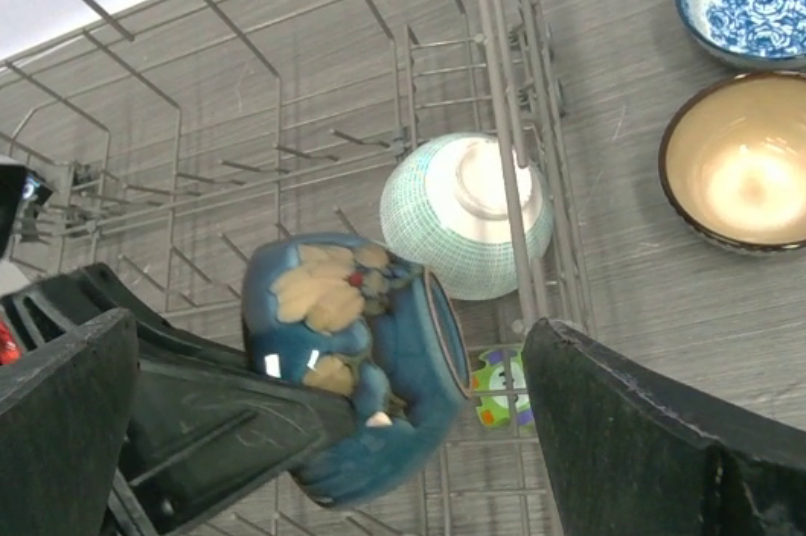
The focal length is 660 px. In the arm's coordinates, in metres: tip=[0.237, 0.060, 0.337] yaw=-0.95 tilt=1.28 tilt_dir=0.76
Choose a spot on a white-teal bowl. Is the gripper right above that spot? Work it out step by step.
White-teal bowl: pixel (462, 215)
Spot straight below the gripper: (473, 405)
Error right in the image ≈ -0.019 m
Error up in the image ≈ 0.120 m
Image right, in the arm's axes = (cos(yaw), sin(yaw)) = (cos(-0.95), sin(-0.95)) = (0.582, -0.813)
Image up, in the arm's axes = (-sin(yaw), cos(yaw)) = (0.813, 0.582)
Move = error right · image right + error up · image up = -0.019 · (0.582, -0.813) + 0.120 · (0.813, 0.582) = (0.087, 0.085) m
Target = tip + move = (0.237, 0.060) + (0.087, 0.085) = (0.324, 0.145) m
Distance to move = √(0.087² + 0.085²) = 0.122 m
Lined up (within 0.02 m)? 0.122 ≥ 0.02, so no
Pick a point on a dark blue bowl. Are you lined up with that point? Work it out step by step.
Dark blue bowl: pixel (361, 334)
Spot straight below the gripper: (473, 405)
Error right in the image ≈ -0.033 m
Error up in the image ≈ 0.025 m
Image right, in the arm's axes = (cos(yaw), sin(yaw)) = (cos(-0.95), sin(-0.95)) = (0.582, -0.813)
Image up, in the arm's axes = (-sin(yaw), cos(yaw)) = (0.813, 0.582)
Move = error right · image right + error up · image up = -0.033 · (0.582, -0.813) + 0.025 · (0.813, 0.582) = (0.001, 0.041) m
Target = tip + move = (0.237, 0.060) + (0.001, 0.041) = (0.238, 0.101) m
Distance to move = √(0.001² + 0.041²) = 0.041 m
Lined up (within 0.02 m)? 0.041 ≥ 0.02, so no
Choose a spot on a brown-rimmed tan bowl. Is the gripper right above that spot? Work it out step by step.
Brown-rimmed tan bowl: pixel (774, 159)
Spot straight below the gripper: (473, 405)
Error right in the image ≈ 0.158 m
Error up in the image ≈ 0.165 m
Image right, in the arm's axes = (cos(yaw), sin(yaw)) = (cos(-0.95), sin(-0.95)) = (0.582, -0.813)
Image up, in the arm's axes = (-sin(yaw), cos(yaw)) = (0.813, 0.582)
Move = error right · image right + error up · image up = 0.158 · (0.582, -0.813) + 0.165 · (0.813, 0.582) = (0.226, -0.032) m
Target = tip + move = (0.237, 0.060) + (0.226, -0.032) = (0.463, 0.028) m
Distance to move = √(0.226² + (-0.032)²) = 0.228 m
Lined up (within 0.02 m)? 0.228 ≥ 0.02, so no
